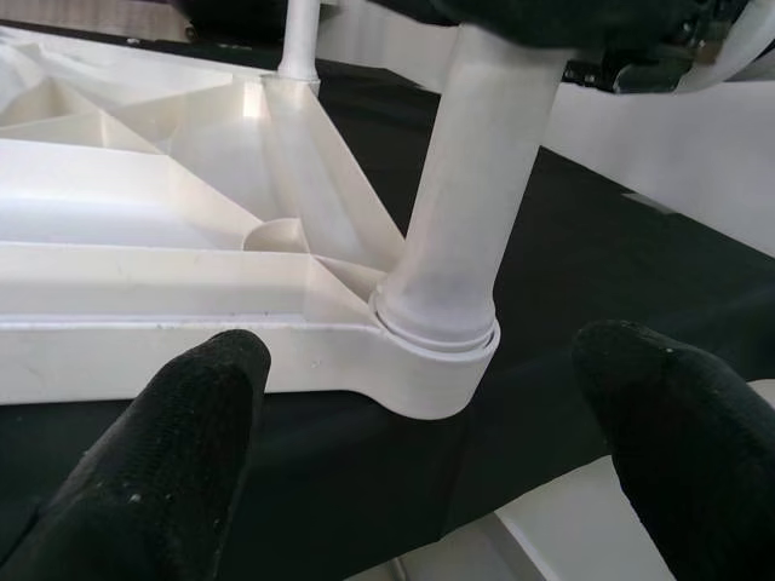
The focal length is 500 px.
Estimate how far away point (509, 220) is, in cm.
17.7
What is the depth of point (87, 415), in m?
0.179
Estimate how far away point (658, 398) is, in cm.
7.6
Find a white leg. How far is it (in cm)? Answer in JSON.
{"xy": [434, 301], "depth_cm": 18.6}
